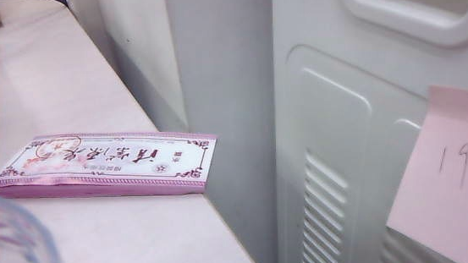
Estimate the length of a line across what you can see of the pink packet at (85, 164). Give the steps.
Actual size: about 13.3 cm
Edges: (5, 166), (211, 162)
Size in the image = sqrt((211 - 5)^2 + (166 - 162)^2) = 206 px
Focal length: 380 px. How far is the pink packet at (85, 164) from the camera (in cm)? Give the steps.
Depth = focal length * actual size / size in the image = 380 * 13.3 / 206 = 24.5 cm
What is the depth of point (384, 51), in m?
0.20
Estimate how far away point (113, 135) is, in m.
0.27
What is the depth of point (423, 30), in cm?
18.1
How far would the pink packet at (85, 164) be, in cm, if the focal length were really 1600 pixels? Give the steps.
Depth = focal length * actual size / size in the image = 1600 * 13.3 / 206 = 103.3 cm
